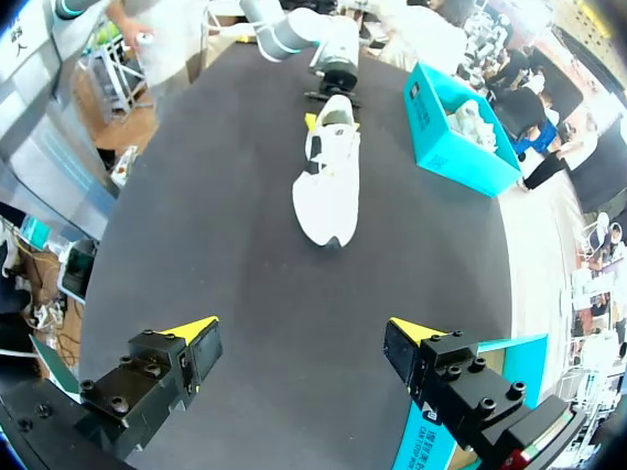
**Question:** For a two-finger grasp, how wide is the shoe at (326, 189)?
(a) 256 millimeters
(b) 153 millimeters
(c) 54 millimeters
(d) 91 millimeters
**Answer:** d

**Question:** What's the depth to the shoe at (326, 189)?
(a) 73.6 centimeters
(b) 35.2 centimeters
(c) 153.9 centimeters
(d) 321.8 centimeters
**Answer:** b

